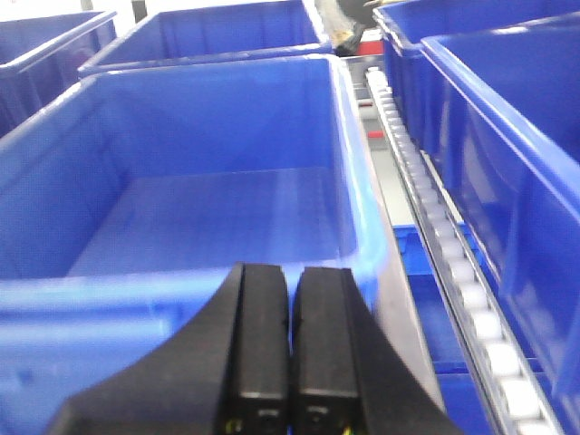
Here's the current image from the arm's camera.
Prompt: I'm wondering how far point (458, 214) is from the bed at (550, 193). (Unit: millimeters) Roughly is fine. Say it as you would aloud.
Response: Not in the image.

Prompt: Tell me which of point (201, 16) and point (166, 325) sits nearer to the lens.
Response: Point (166, 325).

